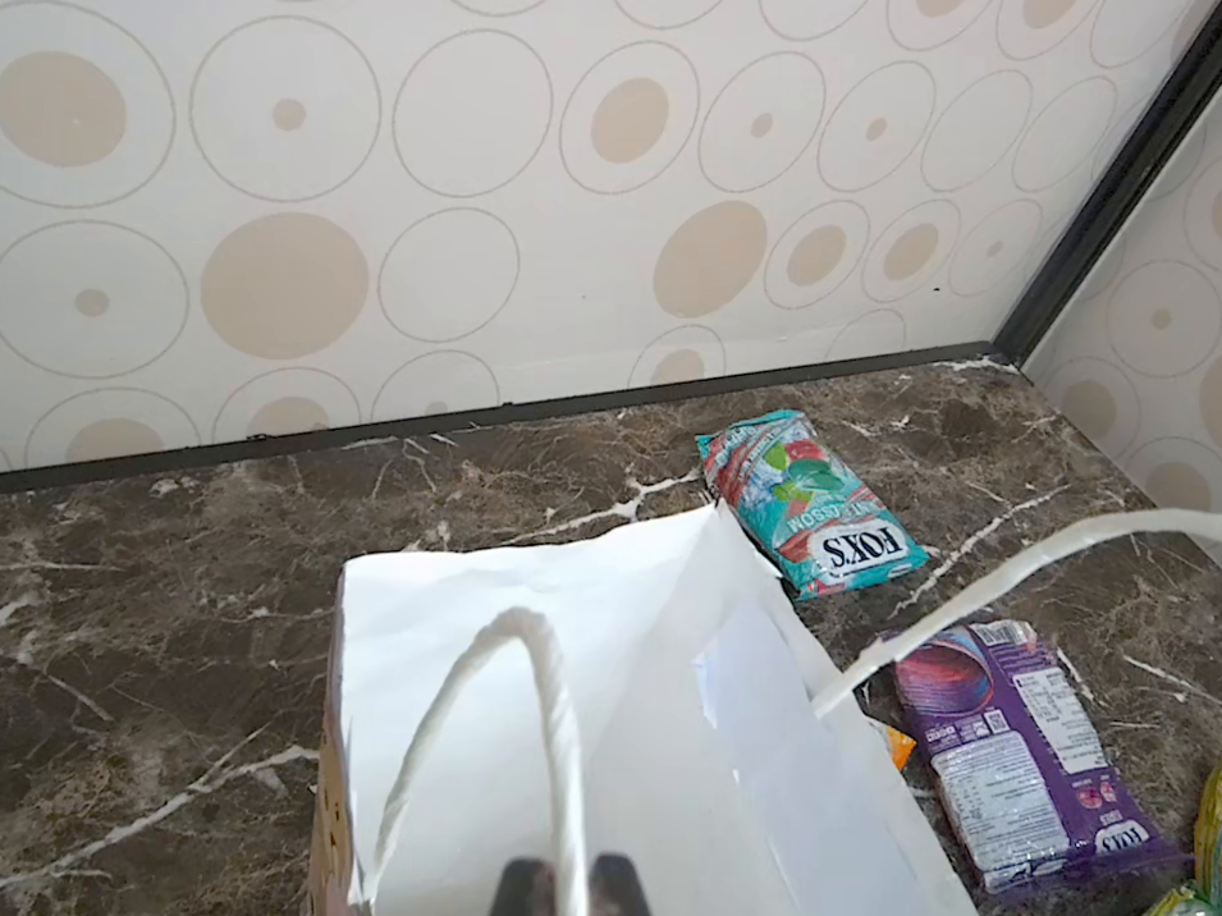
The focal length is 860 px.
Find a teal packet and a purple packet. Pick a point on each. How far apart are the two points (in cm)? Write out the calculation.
Teal packet: at (836, 545), depth ~ 58.8 cm
Purple packet: at (1040, 806), depth ~ 49.4 cm
Difference in the image plane ~ 15.6 cm
Depth difference = 58.8 - 49.4 = 9.4 cm
Total distance = sqrt(difference in the image plane**2 + depth difference**2) = sqrt(15.6**2 + 9.4**2) = 18.2 cm
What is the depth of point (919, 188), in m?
0.742
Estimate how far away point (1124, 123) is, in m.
0.789
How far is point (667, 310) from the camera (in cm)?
71.5
